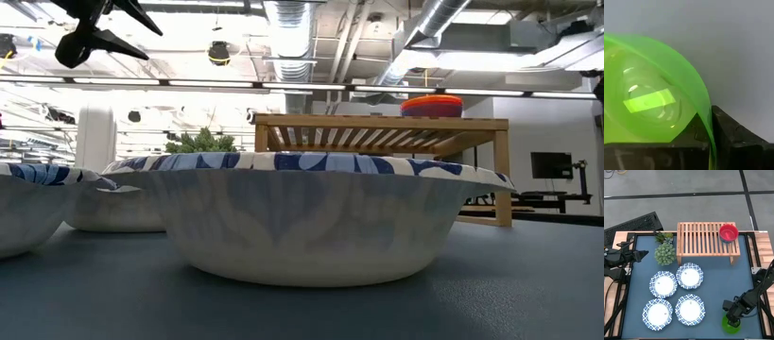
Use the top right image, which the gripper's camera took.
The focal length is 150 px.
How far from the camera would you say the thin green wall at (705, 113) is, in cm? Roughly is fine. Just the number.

9

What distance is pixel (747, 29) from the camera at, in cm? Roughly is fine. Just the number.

11

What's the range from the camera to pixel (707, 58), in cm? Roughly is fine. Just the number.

12

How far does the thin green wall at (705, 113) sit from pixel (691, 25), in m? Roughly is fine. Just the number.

0.07

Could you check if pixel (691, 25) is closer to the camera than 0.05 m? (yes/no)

no

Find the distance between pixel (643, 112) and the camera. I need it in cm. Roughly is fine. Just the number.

14

